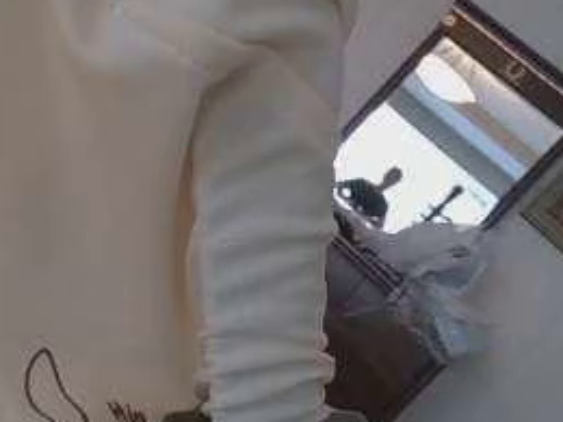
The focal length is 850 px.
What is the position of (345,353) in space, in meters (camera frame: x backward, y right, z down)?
(-2.891, 0.213, 0.486)

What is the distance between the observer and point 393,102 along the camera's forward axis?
11.394 feet

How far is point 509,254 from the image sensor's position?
335.4 centimetres

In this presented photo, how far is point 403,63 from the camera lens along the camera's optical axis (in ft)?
11.461

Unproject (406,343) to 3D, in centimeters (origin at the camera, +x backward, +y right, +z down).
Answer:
(-291.1, 41.8, 45.1)

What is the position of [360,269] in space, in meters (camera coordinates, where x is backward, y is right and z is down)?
(-2.978, 0.270, 0.205)

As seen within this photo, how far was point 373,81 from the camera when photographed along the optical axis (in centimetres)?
355.3

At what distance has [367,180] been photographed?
344.7 centimetres

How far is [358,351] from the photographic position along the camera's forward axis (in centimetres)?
294.3

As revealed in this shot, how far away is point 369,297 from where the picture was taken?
2.955m

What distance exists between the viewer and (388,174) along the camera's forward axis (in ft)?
11.268

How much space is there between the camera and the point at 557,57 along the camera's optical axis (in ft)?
11.192
